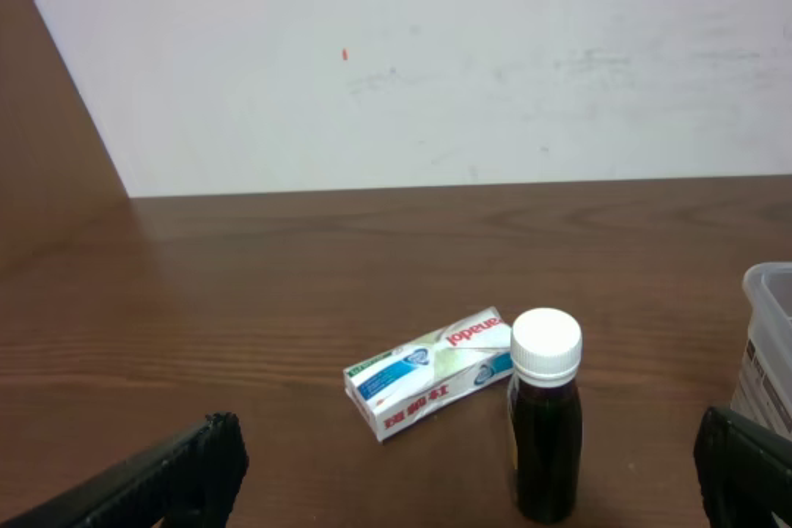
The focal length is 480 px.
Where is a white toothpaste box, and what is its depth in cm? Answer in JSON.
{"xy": [407, 382], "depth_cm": 28.9}
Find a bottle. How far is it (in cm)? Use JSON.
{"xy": [544, 408], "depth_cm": 20.2}
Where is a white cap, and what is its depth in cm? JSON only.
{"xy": [547, 332], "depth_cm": 19.8}
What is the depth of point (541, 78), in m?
0.55
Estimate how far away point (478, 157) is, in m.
0.60
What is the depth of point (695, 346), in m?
0.34
